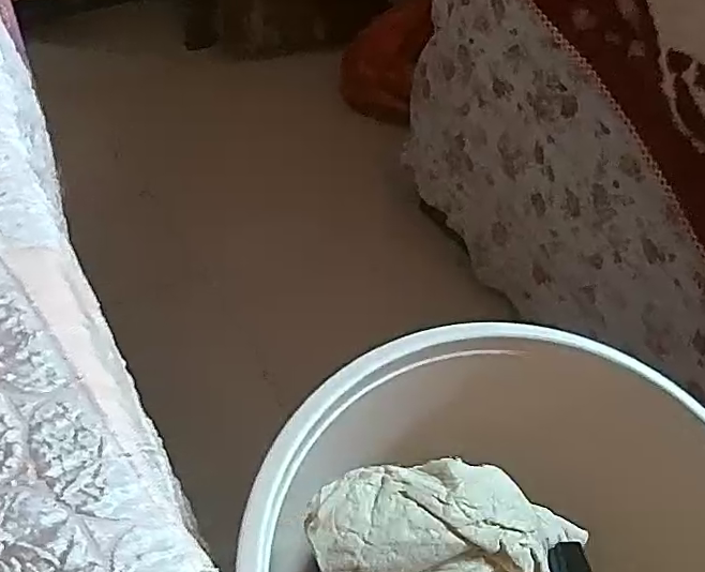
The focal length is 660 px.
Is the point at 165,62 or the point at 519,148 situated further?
the point at 165,62

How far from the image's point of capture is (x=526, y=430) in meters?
0.354

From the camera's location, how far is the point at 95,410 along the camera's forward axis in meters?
0.169

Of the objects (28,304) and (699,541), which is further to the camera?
(699,541)

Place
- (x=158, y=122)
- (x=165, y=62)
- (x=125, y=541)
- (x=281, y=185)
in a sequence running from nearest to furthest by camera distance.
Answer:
(x=125, y=541) → (x=281, y=185) → (x=158, y=122) → (x=165, y=62)

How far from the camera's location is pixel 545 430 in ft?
1.150

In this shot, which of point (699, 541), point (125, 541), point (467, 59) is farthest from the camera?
point (467, 59)

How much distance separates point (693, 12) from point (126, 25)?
4.108 feet

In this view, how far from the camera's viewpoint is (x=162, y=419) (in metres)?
0.693

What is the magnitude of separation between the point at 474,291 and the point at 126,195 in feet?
1.739

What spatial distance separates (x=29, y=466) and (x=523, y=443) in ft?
0.926

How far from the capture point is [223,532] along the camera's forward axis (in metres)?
0.611

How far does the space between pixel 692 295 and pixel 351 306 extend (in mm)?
429

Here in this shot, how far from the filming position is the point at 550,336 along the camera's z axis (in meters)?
0.318

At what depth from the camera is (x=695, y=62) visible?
0.485m

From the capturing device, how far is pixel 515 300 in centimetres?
82.4

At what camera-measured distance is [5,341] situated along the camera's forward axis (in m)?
0.180

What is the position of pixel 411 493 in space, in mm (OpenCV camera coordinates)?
(10, 35, 106)

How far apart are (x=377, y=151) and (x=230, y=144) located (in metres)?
0.242

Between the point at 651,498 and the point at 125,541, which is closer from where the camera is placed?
the point at 125,541

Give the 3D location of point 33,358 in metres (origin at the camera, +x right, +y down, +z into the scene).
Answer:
(-0.094, 0.017, 0.177)

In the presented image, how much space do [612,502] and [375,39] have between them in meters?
0.995

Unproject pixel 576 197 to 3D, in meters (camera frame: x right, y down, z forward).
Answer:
(0.226, -0.096, 0.647)
